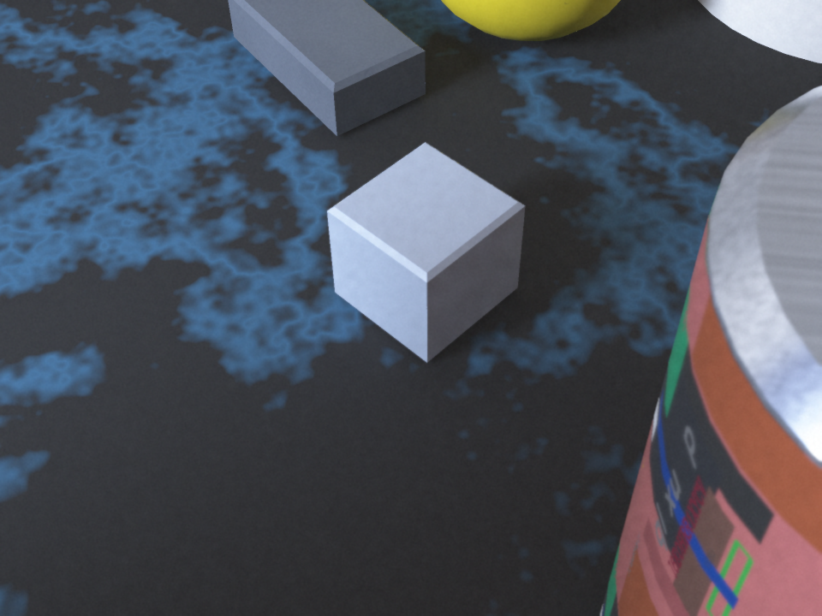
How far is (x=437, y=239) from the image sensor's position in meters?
0.224

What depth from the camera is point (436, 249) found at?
22.2cm

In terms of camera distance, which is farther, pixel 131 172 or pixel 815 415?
pixel 131 172

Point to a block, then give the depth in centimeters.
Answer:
[333, 56], 28.1 centimeters

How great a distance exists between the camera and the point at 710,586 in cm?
12.8

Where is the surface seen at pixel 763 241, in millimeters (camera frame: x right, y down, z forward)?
(35, -7, 111)

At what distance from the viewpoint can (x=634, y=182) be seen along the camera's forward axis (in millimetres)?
275

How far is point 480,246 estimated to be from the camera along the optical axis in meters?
0.227

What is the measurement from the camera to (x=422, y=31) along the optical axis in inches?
12.42

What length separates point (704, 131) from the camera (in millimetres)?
287

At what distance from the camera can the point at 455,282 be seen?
0.745ft

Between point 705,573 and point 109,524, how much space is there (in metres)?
0.127

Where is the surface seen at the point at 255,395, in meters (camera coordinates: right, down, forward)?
(-0.033, 0.018, 0.234)

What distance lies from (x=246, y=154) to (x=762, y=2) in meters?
0.145

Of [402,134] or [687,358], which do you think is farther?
[402,134]

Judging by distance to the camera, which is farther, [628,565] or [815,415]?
[628,565]

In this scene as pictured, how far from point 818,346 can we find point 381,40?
7.94 inches

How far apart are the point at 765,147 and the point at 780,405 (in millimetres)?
33
